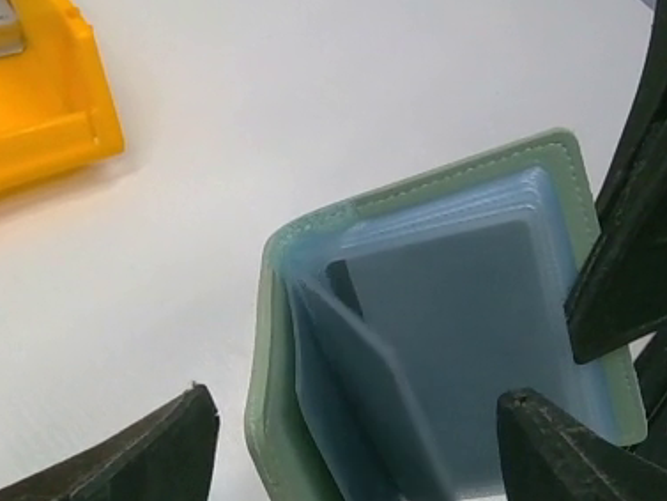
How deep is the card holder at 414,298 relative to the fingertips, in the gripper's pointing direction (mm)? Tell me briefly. 40 mm in the pointing direction.
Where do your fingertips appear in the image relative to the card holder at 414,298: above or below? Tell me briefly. The fingertips appear below the card holder at 414,298 in the image.
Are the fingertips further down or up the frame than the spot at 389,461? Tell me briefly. The fingertips are further up in the frame.
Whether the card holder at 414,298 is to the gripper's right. Yes.
